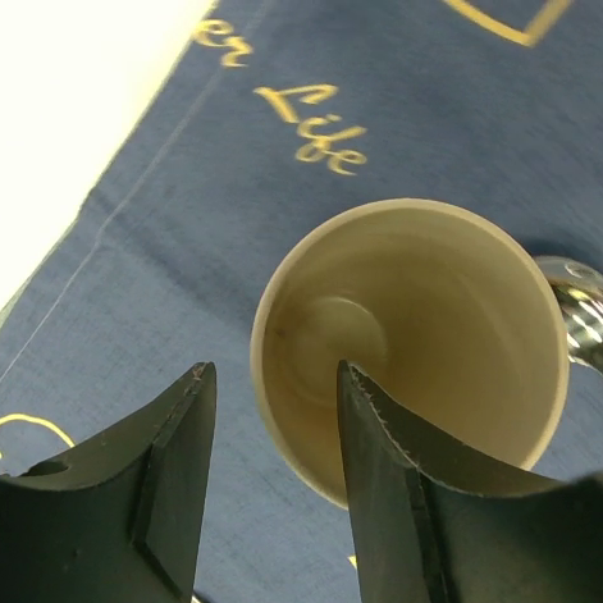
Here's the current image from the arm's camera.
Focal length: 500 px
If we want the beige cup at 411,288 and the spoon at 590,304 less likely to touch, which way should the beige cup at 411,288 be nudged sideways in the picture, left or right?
left
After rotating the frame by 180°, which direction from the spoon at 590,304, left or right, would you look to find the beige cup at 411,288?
right
